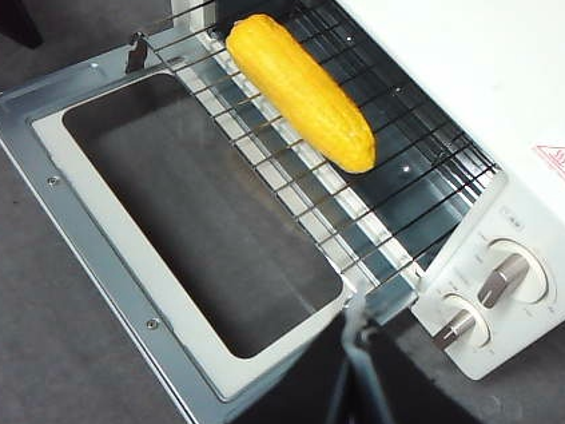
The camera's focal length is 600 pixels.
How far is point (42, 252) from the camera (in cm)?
41.4
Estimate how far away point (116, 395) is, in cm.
37.9
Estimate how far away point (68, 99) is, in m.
0.463
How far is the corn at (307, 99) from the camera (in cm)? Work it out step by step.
Real size: about 13.1 cm
Opposite edges: (235, 23), (372, 168)
Size in the image = sqrt((372 - 235)^2 + (168 - 23)^2) = 199 px
Distance from the camera = focal length * real size / size in the image = 600 * 13.1 / 199 = 39.5 cm
